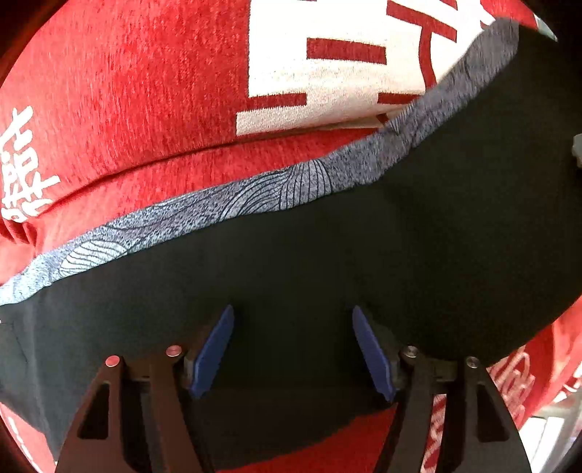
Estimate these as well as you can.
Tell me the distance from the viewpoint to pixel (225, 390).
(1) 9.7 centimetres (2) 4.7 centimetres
1
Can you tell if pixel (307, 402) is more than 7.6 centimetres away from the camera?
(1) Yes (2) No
1
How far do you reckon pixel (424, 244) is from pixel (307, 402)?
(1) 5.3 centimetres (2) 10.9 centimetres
2
